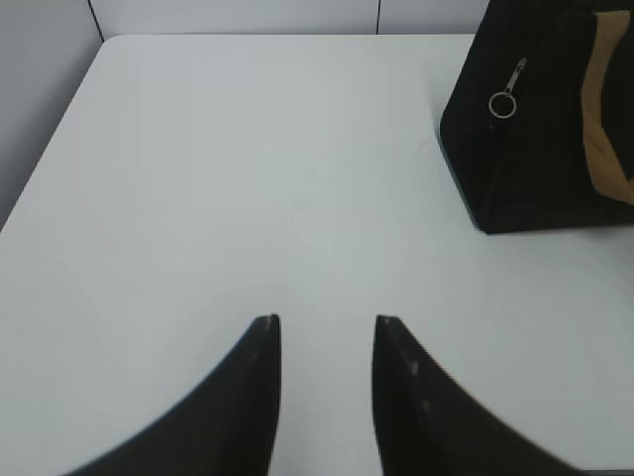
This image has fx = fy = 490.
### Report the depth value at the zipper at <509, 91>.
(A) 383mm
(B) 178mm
A

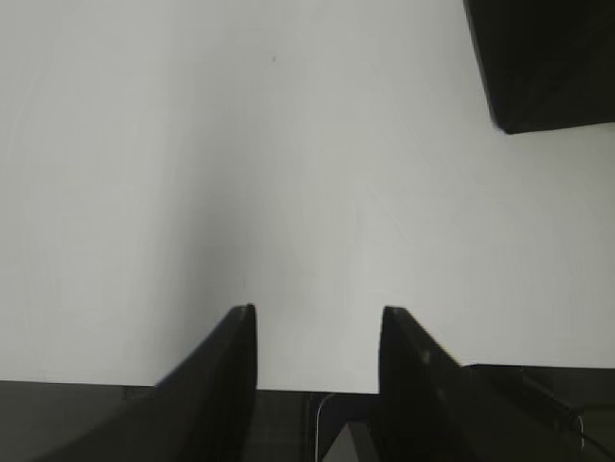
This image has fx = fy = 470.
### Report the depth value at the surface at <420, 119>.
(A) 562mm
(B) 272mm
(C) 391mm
C

